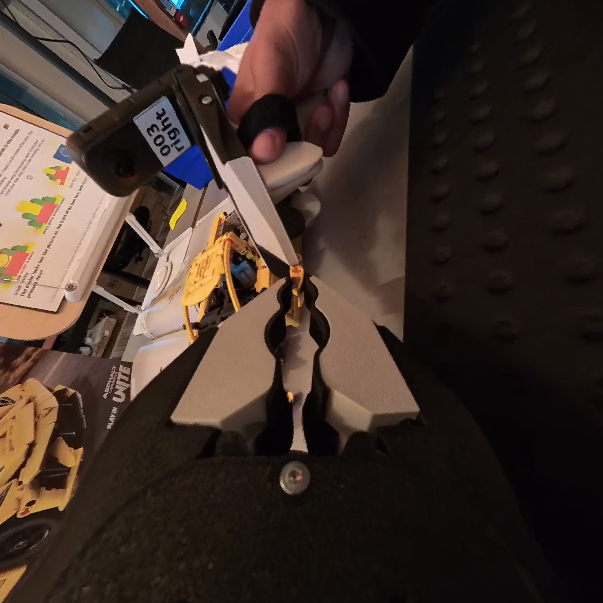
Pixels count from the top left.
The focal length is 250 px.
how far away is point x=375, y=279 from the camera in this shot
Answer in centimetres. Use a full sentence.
Measured from the camera, point x=375, y=279 is 18.5 cm away.

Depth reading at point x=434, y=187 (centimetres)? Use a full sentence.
The range from the camera to point x=434, y=187 is 15.6 cm.

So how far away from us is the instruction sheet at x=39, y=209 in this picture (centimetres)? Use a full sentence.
The depth of the instruction sheet at x=39, y=209 is 37.3 cm.

